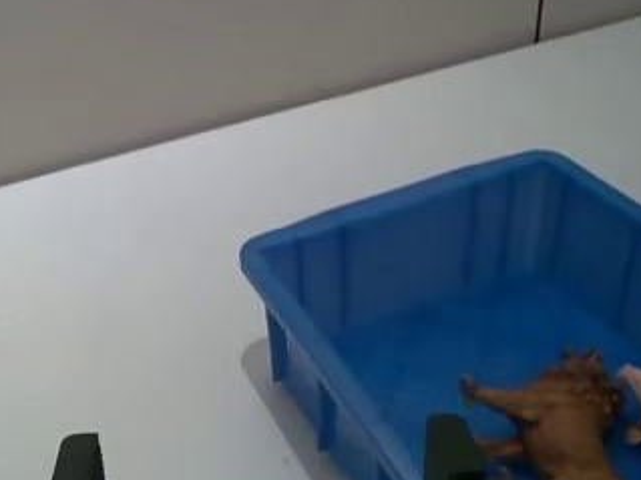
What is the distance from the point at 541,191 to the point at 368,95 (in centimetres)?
24.5

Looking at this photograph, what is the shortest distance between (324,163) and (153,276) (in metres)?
0.160

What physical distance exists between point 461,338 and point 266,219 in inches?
5.99

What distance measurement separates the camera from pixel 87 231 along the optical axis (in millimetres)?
493

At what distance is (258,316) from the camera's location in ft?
1.407

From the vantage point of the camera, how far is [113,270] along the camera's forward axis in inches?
18.13

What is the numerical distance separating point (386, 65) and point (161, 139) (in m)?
0.198

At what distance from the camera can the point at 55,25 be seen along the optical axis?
507 millimetres

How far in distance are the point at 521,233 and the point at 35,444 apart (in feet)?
0.878

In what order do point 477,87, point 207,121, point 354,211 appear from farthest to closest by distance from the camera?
point 477,87 → point 207,121 → point 354,211

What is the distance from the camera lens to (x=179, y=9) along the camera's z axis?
544 mm

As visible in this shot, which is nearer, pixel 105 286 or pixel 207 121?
pixel 105 286

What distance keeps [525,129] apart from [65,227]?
1.094 feet

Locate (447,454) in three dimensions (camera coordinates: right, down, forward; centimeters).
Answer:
(2.7, 4.6, 17.9)

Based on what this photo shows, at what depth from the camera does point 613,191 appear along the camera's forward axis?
394 millimetres

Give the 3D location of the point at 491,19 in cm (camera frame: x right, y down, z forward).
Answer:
(14.3, -18.7, 68.0)

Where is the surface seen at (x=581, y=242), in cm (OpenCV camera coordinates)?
(12.8, 0.0, 41.2)

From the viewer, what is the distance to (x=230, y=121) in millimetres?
612

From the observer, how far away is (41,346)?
40.8cm

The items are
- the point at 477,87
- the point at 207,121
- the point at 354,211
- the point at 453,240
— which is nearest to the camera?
the point at 354,211

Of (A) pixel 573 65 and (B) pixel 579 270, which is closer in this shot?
(B) pixel 579 270

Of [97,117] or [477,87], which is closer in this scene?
[97,117]

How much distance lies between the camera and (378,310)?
0.412 metres
